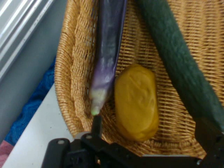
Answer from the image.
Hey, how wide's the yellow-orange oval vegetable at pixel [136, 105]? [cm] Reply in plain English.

The real-world width of the yellow-orange oval vegetable at pixel [136, 105] is close to 5.0 cm.

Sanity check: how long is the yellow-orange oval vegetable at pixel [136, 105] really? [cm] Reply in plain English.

End to end, the yellow-orange oval vegetable at pixel [136, 105] spans about 9.5 cm.

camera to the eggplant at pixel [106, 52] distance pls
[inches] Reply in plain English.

From the viewpoint of this photo, the eggplant at pixel [106, 52] is 10.9 in away.

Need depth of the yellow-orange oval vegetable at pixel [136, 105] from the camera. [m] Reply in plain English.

The z-distance from the camera to the yellow-orange oval vegetable at pixel [136, 105] is 0.244 m.

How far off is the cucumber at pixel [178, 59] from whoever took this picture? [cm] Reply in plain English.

From the lens, the cucumber at pixel [178, 59] is about 24.0 cm away.

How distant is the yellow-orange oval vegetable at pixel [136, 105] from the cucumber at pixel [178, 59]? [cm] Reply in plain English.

distance from the cucumber at pixel [178, 59] to the yellow-orange oval vegetable at pixel [136, 105] is roughly 7.0 cm

